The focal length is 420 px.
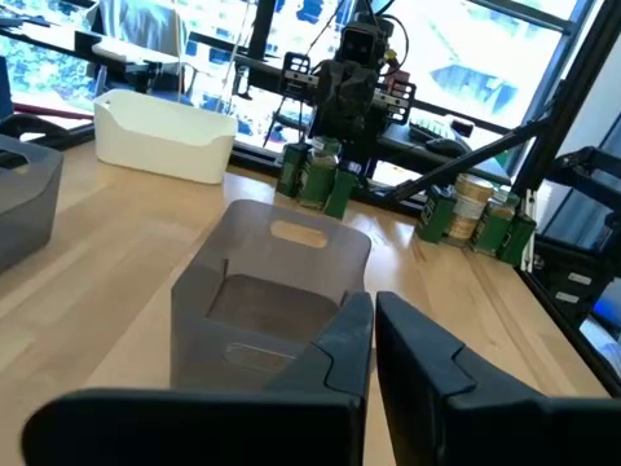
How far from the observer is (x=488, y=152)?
0.701 m

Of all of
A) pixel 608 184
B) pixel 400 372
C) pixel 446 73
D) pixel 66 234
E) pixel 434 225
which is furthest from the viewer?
pixel 446 73

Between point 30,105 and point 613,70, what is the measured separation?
3.767 metres

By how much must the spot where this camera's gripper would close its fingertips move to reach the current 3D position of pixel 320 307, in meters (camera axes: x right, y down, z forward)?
(-0.005, 0.054, 0.309)

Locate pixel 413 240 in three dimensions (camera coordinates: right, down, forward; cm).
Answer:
(16.3, 1.1, 65.6)

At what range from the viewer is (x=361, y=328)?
80 millimetres

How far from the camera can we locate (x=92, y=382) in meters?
0.274

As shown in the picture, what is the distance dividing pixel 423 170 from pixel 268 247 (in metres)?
0.714

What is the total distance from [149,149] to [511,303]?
541 mm

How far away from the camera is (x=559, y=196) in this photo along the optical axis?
264.7 centimetres

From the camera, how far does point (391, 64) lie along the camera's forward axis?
552 mm

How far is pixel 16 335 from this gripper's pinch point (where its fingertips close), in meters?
0.287

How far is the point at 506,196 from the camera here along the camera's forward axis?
0.659 metres

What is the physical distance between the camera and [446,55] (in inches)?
115.64

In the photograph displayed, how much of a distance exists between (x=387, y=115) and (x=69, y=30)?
76.14 inches

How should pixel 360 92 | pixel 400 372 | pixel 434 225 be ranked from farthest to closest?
pixel 434 225
pixel 360 92
pixel 400 372

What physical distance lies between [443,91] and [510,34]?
0.571m

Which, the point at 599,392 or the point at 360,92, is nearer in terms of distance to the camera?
the point at 599,392

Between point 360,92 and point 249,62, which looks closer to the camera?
point 360,92

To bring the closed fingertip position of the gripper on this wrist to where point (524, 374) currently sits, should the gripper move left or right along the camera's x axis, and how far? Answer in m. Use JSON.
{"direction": "right", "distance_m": 0.201}

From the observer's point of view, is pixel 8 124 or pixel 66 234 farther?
pixel 8 124

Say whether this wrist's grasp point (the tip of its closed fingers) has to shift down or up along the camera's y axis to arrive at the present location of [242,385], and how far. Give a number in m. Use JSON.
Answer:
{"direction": "down", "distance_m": 0.083}

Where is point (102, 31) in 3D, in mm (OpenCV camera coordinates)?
(-1331, -1291, 2741)

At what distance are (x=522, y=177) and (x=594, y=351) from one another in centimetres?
33.4

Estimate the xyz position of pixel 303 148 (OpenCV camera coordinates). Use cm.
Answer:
(-1.0, -13.1, 65.1)

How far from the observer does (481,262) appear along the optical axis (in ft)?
2.131

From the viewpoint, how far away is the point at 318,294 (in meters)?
0.436
